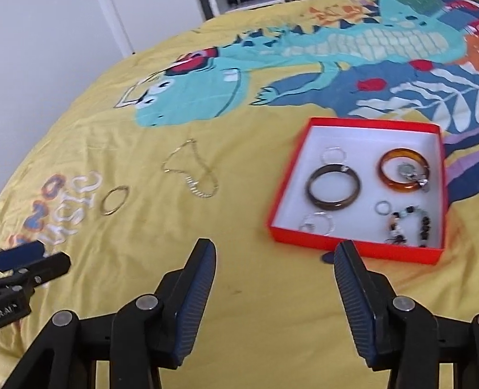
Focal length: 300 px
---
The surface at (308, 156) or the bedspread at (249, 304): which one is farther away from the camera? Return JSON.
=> {"estimate": "surface at (308, 156)"}
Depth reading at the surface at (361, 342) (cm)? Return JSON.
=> {"estimate_cm": 7.0}
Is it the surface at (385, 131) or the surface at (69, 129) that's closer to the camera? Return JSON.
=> {"estimate": "surface at (385, 131)"}
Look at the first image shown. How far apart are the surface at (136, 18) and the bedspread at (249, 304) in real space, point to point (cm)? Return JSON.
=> {"estimate_cm": 247.6}
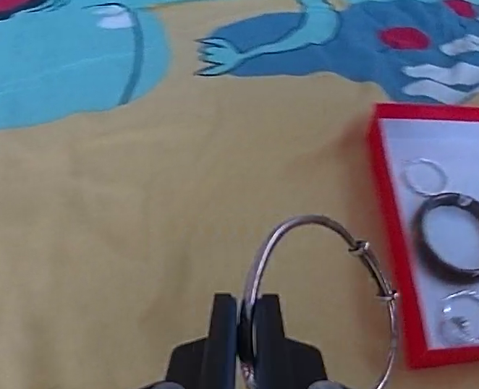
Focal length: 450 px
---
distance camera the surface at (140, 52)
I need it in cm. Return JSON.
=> {"estimate_cm": 46.6}
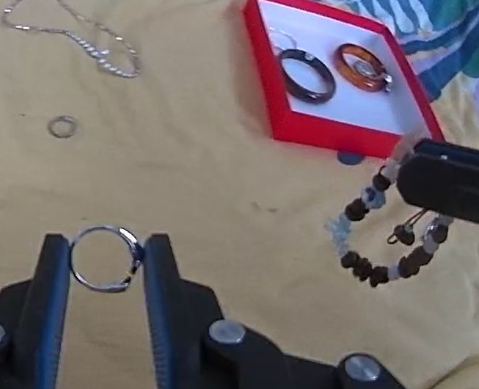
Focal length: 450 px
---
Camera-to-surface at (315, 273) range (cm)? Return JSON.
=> {"estimate_cm": 34.2}
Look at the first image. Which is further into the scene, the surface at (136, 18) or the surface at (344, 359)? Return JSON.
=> {"estimate": "surface at (136, 18)"}
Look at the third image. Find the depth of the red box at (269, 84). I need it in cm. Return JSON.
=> {"estimate_cm": 42.5}
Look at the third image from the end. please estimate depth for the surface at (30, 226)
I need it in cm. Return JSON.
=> {"estimate_cm": 55.7}
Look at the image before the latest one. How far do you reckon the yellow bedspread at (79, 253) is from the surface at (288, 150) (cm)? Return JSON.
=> {"estimate_cm": 18.1}
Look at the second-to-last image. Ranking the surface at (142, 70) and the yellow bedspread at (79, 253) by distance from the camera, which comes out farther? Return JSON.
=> {"estimate": "surface at (142, 70)"}
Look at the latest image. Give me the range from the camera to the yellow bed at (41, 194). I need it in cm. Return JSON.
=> {"estimate_cm": 28.8}
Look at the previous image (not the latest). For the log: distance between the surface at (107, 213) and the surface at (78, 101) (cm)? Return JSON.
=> {"estimate_cm": 15.0}
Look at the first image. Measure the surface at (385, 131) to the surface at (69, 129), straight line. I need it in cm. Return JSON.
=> {"estimate_cm": 94.0}
